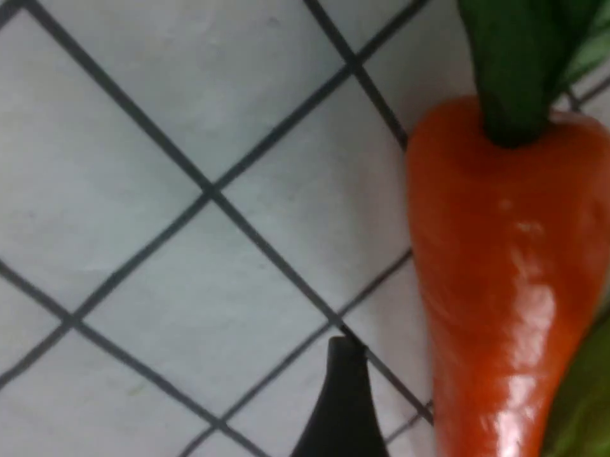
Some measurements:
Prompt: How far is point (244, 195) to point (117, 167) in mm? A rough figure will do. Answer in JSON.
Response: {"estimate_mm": 29}

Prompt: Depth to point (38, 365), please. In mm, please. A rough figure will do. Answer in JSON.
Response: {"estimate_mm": 127}

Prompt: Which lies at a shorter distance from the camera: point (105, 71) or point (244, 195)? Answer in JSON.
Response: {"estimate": "point (105, 71)"}

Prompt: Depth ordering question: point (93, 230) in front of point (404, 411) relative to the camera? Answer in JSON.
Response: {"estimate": true}

